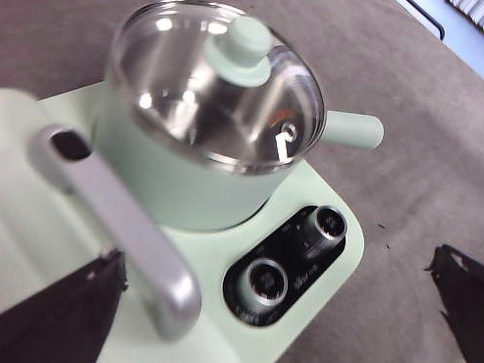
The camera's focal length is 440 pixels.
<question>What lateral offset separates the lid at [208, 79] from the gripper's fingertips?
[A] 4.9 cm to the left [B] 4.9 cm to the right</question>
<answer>[A] 4.9 cm to the left</answer>
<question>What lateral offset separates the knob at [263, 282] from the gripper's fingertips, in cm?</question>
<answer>1.3 cm to the left</answer>
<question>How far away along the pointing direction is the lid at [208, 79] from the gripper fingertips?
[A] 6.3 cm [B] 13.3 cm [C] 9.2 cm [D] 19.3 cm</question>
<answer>[D] 19.3 cm</answer>
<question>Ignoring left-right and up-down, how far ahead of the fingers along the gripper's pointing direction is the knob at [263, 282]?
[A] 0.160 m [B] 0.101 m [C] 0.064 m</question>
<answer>[A] 0.160 m</answer>
